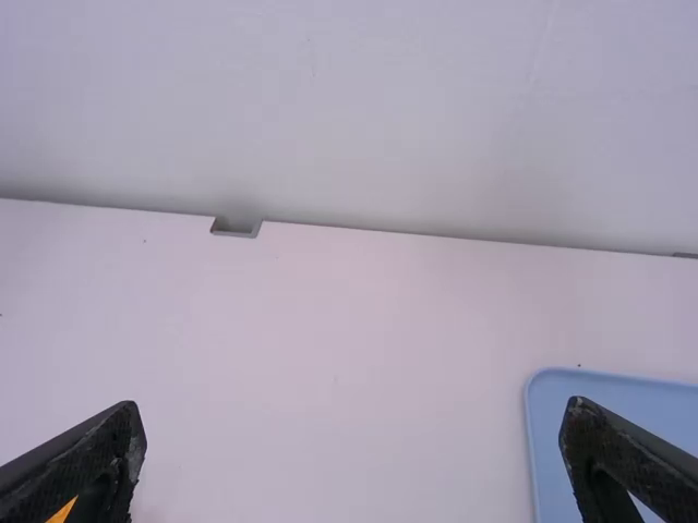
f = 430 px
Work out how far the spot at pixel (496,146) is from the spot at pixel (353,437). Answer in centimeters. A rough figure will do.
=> 34cm.
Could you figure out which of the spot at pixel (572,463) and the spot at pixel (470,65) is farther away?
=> The spot at pixel (470,65).
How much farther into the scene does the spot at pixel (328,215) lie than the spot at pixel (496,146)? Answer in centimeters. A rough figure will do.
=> 12cm.
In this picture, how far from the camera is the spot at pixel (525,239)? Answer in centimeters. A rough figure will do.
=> 56cm.
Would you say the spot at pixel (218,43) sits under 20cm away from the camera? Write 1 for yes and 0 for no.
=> 0
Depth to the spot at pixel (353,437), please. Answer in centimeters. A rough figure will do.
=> 40cm.
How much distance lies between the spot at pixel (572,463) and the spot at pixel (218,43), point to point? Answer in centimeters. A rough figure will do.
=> 46cm.
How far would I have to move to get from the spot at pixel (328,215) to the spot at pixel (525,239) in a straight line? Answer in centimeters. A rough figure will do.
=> 26cm.
